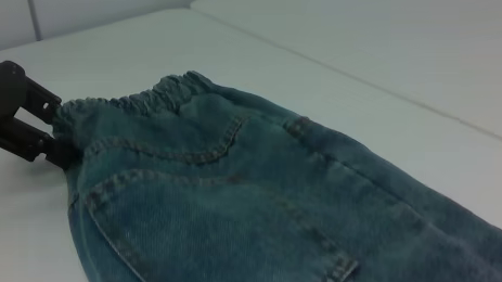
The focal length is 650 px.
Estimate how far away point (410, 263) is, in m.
0.362
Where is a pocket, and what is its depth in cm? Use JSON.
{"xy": [219, 246], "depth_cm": 38.8}
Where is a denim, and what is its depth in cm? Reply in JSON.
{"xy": [241, 230], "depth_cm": 39.9}
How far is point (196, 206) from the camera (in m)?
0.424
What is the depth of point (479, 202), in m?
0.417
